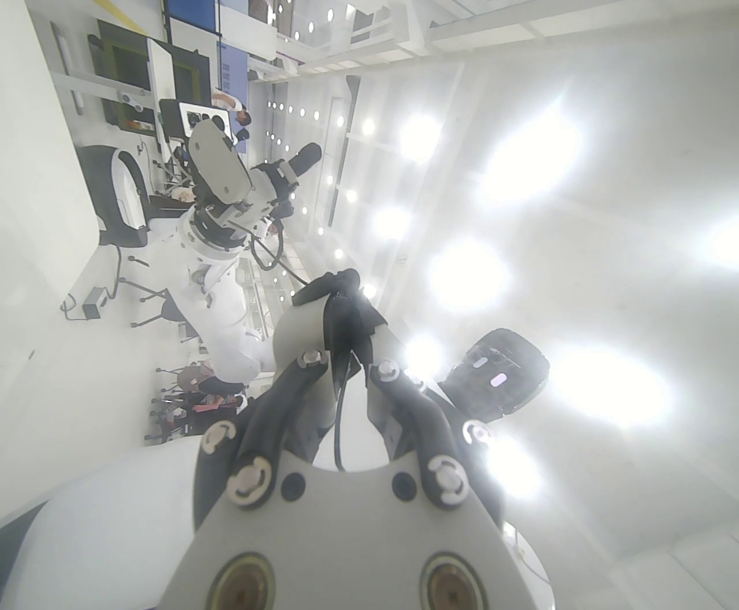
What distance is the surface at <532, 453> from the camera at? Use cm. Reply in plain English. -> The distance from the camera to the surface at <532, 453> is 320.8cm.
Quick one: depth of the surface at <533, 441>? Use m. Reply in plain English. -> In camera coordinates, the surface at <533, 441> has a depth of 3.193m.
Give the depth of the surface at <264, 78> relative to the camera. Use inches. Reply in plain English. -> The surface at <264, 78> has a depth from the camera of 241.3in.
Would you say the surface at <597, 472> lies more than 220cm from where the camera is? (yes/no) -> yes
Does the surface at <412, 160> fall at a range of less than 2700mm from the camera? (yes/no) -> no
